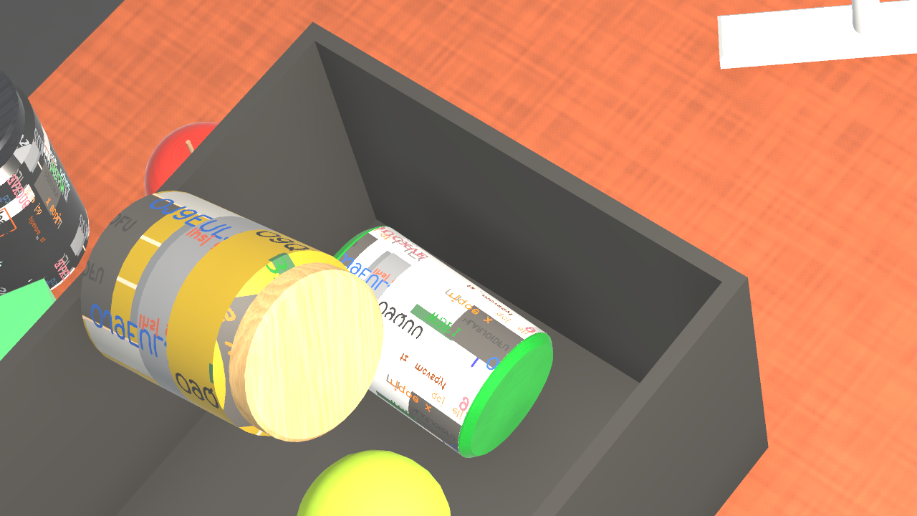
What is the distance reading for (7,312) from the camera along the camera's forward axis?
4.434 feet

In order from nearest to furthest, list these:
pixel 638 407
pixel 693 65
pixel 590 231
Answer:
pixel 638 407 < pixel 590 231 < pixel 693 65

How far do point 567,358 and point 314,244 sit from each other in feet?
0.48

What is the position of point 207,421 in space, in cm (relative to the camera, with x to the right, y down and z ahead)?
(-13.1, 8.5, 138.0)

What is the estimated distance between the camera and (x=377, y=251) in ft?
4.34

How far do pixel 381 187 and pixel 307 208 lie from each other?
0.04 metres

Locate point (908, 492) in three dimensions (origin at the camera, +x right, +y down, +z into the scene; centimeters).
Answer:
(22.1, 11.5, 130.2)

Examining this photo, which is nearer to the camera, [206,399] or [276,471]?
[206,399]

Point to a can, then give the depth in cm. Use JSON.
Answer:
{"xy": [448, 345], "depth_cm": 129.4}

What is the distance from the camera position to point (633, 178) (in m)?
1.42

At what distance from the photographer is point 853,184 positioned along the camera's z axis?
1397 mm

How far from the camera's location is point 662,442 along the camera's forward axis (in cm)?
119.9

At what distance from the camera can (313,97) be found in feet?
4.30

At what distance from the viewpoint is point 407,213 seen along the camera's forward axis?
1.39 meters

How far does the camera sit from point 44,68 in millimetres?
2468

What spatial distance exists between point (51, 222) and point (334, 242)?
0.491 ft

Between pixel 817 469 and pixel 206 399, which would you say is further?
pixel 817 469

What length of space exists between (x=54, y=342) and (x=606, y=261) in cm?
26.2
